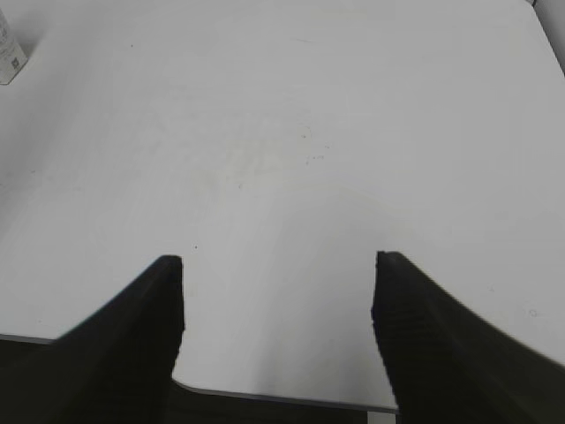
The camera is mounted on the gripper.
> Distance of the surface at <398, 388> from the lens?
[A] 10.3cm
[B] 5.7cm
[A]
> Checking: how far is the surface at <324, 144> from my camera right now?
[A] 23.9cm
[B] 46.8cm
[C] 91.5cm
[B]
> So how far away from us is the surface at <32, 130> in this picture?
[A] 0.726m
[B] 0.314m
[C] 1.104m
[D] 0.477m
[D]
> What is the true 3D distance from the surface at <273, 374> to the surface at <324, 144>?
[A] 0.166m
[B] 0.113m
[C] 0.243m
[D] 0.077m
[C]
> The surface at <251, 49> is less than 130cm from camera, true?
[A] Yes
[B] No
[A]
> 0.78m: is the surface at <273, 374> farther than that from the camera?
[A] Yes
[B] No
[B]
